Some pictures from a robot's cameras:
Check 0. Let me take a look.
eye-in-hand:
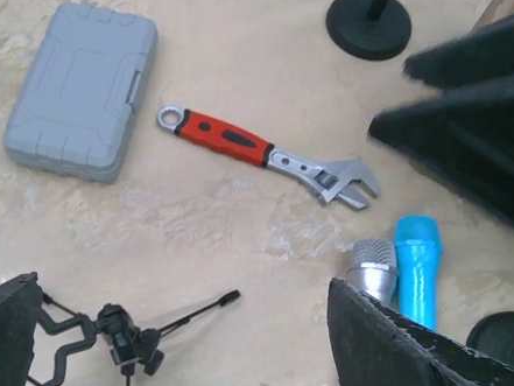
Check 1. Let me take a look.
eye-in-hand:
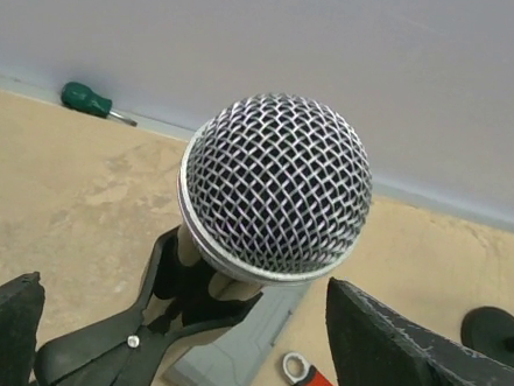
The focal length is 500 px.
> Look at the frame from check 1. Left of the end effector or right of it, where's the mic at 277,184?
right
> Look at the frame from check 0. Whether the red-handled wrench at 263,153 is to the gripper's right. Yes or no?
yes
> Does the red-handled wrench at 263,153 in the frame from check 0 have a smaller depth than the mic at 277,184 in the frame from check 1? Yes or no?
no
